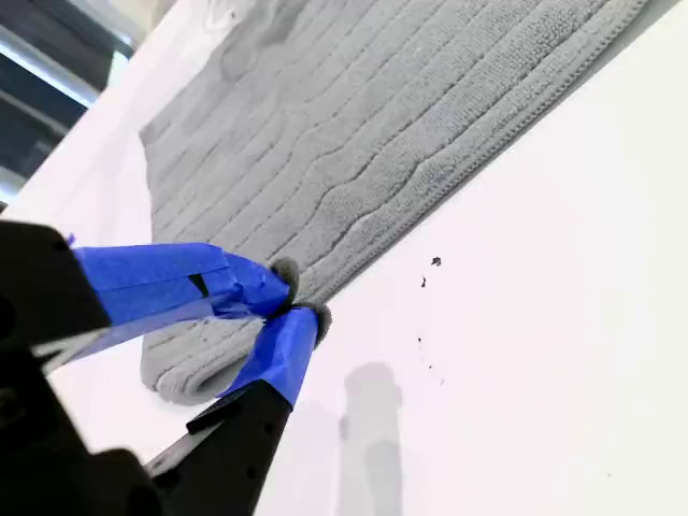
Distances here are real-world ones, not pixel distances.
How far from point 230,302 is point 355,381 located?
0.234 feet

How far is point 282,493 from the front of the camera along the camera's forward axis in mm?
161

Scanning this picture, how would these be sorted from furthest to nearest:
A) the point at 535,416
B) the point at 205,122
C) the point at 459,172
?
1. the point at 205,122
2. the point at 459,172
3. the point at 535,416

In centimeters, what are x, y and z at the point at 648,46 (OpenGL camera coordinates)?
(9.5, 6.7, -15.3)

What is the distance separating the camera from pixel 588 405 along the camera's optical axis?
0.120 meters

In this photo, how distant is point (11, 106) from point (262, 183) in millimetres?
1926

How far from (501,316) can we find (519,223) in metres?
0.032

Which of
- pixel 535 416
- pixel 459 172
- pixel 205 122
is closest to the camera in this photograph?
pixel 535 416

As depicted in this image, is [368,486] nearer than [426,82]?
Yes

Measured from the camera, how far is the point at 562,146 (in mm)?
157

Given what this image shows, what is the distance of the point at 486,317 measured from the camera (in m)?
0.148

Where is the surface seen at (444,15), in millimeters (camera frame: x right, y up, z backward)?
(45, 113, -227)

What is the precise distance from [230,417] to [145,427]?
0.151 m

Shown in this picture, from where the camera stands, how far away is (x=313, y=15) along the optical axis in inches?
12.54

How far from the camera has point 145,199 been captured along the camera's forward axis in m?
0.365

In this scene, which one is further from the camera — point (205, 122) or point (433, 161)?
point (205, 122)

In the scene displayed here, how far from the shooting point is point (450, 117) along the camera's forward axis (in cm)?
19.4

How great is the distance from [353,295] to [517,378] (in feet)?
0.227

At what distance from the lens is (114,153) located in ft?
1.533

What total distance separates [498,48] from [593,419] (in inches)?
5.69

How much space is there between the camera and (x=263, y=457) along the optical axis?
0.089 m

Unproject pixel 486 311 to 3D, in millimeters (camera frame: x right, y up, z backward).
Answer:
(42, -16, -148)

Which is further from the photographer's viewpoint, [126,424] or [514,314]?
[126,424]
